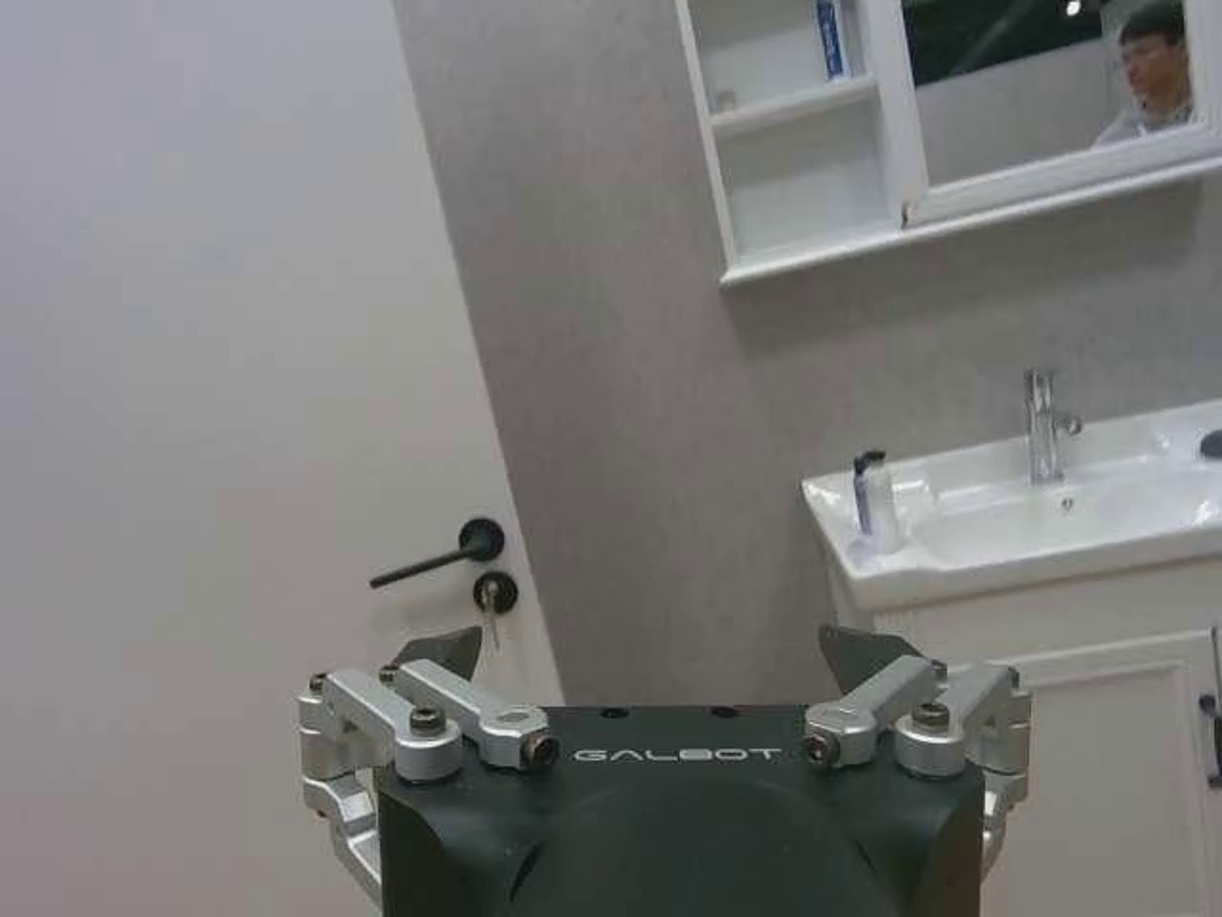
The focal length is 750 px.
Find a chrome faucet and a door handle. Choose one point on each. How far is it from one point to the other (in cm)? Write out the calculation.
Chrome faucet: at (1045, 421), depth ≈ 116.6 cm
Door handle: at (482, 539), depth ≈ 82.6 cm
Offset in the image plane ≈ 83.2 cm
Depth offset = 116.6 - 82.6 = 34.0 cm
Total distance = √(offset in the image plane² + depth offset²) = √(83.2² + 34.0²) = 89.9 cm
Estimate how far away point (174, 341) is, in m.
0.800
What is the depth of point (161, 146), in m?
0.769
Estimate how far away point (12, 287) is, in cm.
78.2
